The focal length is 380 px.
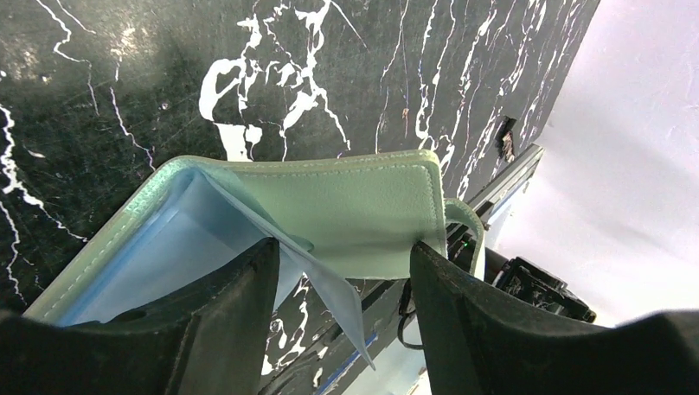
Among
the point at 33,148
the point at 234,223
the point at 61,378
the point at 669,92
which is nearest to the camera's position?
the point at 61,378

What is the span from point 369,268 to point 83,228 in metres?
0.099

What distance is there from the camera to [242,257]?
0.120 meters

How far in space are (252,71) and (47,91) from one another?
0.058 meters

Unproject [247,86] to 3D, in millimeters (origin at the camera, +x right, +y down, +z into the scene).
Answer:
(-35, -38, 128)

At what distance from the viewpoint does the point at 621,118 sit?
0.521 metres

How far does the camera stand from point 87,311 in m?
0.117

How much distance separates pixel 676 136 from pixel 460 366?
585 millimetres

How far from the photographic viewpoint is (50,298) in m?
0.107

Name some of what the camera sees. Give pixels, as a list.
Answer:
- loose clear pocket sheet (335, 294)

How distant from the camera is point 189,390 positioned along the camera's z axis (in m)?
0.068

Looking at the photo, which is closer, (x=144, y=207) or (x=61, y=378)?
(x=61, y=378)

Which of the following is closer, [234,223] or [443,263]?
[443,263]

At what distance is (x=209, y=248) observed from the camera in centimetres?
14.5

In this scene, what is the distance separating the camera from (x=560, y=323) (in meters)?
0.068

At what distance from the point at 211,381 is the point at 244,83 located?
0.299ft

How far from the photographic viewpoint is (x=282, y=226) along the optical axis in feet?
0.452

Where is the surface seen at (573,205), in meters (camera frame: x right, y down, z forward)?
(0.376, 0.013, 0.622)
